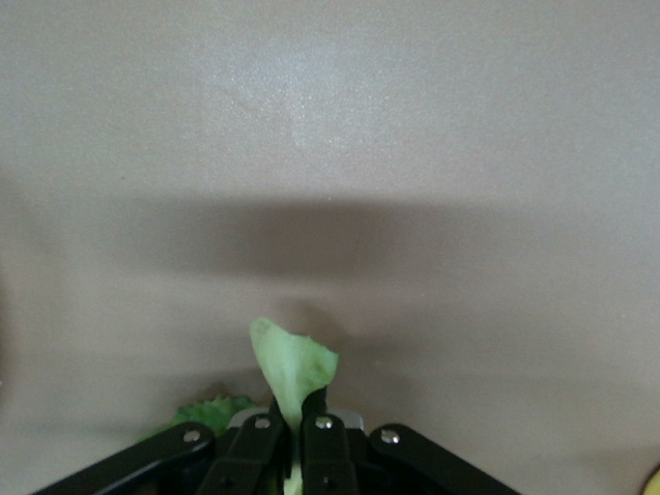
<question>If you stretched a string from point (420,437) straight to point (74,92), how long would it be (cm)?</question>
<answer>17</answer>
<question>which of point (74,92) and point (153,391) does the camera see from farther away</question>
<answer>point (153,391)</answer>
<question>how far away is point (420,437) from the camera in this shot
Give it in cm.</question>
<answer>11</answer>
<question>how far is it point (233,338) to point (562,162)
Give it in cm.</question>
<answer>14</answer>
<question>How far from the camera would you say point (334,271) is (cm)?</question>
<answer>16</answer>
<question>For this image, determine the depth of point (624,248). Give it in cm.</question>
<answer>16</answer>
